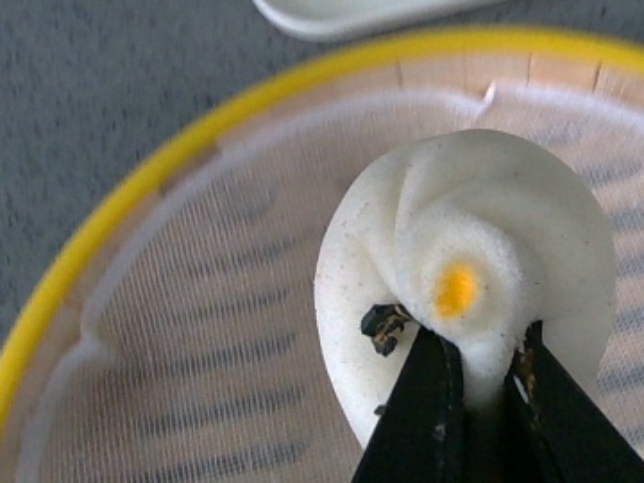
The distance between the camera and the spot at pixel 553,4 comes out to 0.246 m.
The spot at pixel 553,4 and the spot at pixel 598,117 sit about 0.077 m from each other.
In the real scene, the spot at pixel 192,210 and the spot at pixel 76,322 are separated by 0.040 m, point to point.
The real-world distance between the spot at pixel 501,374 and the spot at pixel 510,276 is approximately 0.012 m.
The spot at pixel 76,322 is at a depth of 0.184 m.
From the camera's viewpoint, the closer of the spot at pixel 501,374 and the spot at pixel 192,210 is the spot at pixel 501,374.
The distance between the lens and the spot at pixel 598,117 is 0.189 m.
